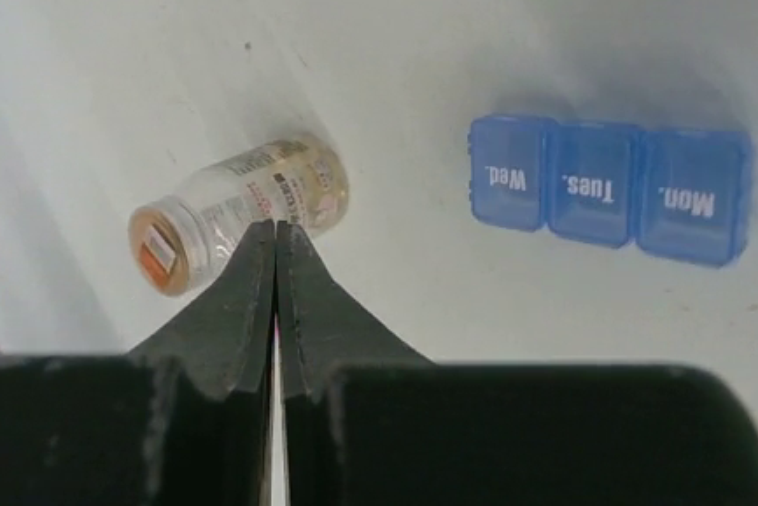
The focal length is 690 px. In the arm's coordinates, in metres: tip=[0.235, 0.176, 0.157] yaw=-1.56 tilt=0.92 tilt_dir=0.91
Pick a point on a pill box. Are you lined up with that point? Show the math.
Pill box: pixel (592, 184)
Where the gripper would land, going straight down: (545, 117)
Error right in the picture ≈ 0.021 m
Error up in the picture ≈ -0.017 m
Picture right, in the arm's axes = (cos(yaw), sin(yaw)) = (cos(-1.56), sin(-1.56)) = (0.011, -1.000)
Picture up, in the arm's axes = (-sin(yaw), cos(yaw)) = (1.000, 0.011)
Move = error right × picture right + error up × picture up = 0.021 × (0.011, -1.000) + (-0.017) × (1.000, 0.011) = (-0.017, -0.021) m
New position = tip + move = (0.235, 0.176) + (-0.017, -0.021) = (0.218, 0.155) m
Distance to move = √((-0.017)² + (-0.021)²) = 0.027 m
Lined up (within 0.02 m)? 0.027 ≥ 0.02, so no
